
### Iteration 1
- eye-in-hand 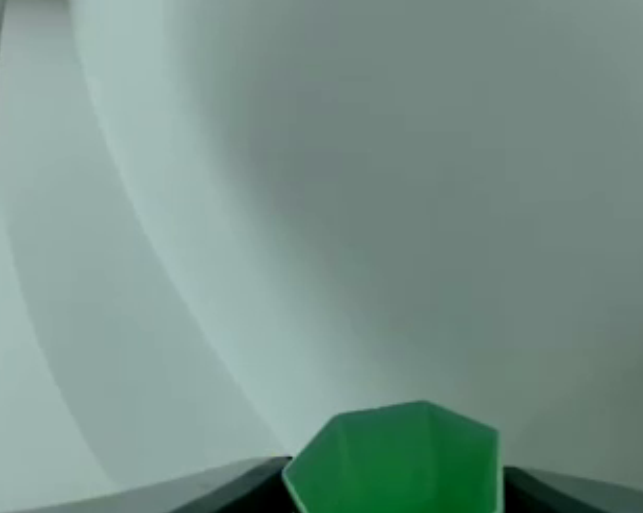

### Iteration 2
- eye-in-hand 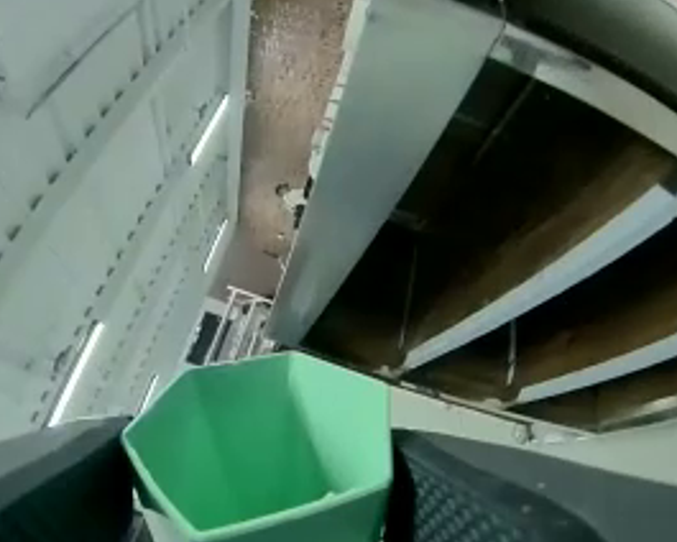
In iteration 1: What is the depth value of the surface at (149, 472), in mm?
Somewhere near 312 millimeters.

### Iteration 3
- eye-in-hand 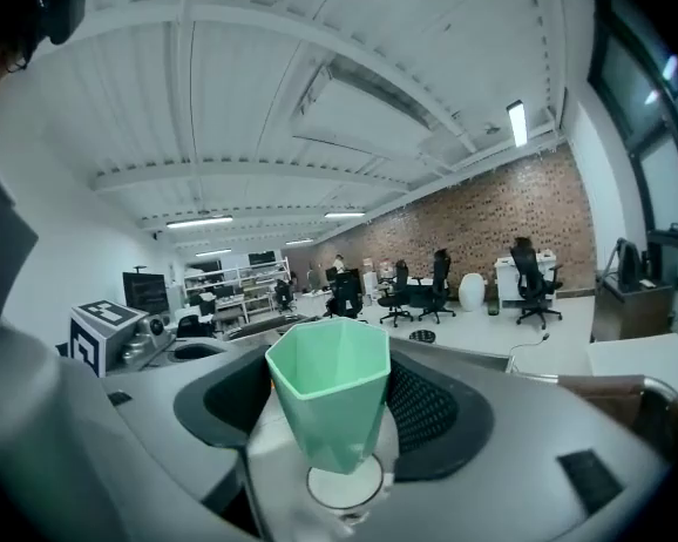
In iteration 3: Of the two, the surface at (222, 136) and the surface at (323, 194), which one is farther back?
The surface at (323, 194), by depth.

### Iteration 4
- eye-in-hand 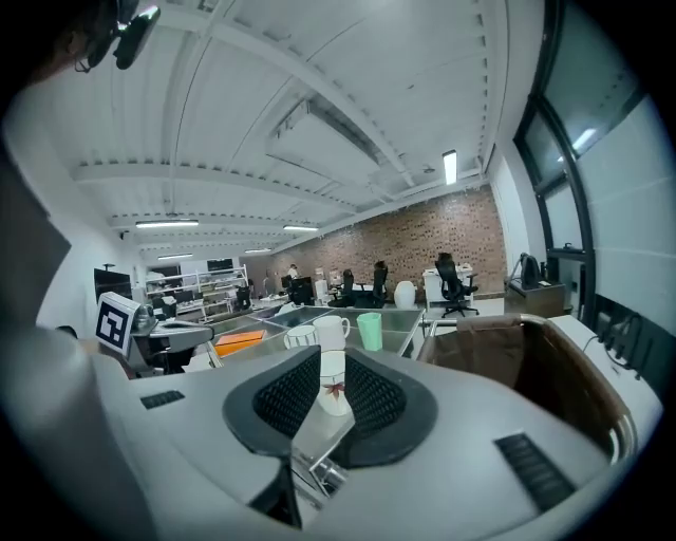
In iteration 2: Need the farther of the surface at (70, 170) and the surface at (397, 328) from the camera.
Probably the surface at (70, 170).
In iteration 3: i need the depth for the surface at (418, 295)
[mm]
Depth: 3228 millimeters.
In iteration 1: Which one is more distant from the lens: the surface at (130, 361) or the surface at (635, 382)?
The surface at (130, 361) is deeper.
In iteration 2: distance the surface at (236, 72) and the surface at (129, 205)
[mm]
roughly 2510 millimeters
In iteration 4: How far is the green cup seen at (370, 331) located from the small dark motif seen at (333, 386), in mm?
Straight line: 239 millimeters.
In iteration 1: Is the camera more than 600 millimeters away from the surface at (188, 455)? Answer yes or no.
No
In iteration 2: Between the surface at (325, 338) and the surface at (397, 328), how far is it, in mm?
About 179 millimeters apart.
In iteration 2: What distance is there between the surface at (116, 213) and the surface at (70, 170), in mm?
Looks like 1224 millimeters.
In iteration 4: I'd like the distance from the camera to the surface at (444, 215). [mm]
It's 3200 millimeters away.
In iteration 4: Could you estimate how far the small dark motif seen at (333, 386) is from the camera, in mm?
The small dark motif seen at (333, 386) sits about 207 millimeters away.
